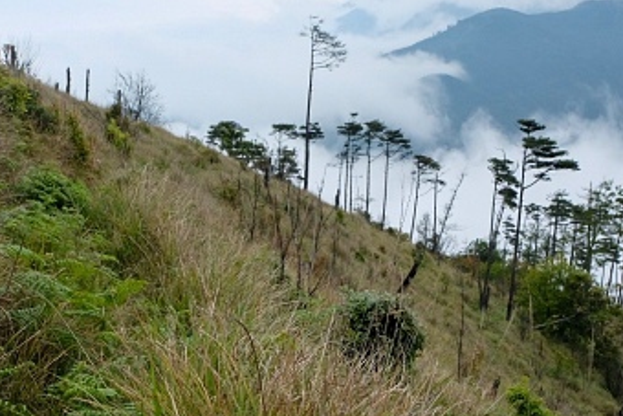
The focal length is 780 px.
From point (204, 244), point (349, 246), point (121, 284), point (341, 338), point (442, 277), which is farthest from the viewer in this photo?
point (442, 277)

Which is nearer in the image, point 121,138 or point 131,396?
point 131,396

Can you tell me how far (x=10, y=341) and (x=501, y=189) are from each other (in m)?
63.8

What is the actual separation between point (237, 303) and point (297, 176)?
54.5 m

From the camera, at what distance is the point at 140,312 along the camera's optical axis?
437 cm

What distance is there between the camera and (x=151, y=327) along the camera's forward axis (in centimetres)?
388

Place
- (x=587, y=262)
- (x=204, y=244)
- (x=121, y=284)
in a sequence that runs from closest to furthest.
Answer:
(x=121, y=284)
(x=204, y=244)
(x=587, y=262)

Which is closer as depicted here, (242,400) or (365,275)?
(242,400)

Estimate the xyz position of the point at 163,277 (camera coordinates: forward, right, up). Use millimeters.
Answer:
(5365, -1029, -491)

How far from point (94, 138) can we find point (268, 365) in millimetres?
10284

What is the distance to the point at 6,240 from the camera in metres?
4.38

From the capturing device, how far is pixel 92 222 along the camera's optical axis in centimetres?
632

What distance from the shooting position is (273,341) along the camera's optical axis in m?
3.72

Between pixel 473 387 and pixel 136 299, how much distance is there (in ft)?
9.34

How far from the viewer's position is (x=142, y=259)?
586 centimetres

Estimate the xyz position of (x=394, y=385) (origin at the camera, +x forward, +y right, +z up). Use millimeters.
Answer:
(3823, 414, -890)

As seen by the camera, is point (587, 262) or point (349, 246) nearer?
point (349, 246)

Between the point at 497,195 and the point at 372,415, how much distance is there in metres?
65.4

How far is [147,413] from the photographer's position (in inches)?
112

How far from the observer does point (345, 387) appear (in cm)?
320

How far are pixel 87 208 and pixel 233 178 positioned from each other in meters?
18.5

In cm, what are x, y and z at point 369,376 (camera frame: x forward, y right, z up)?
(368, 27, -81)

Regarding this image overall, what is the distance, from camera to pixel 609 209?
72.2m
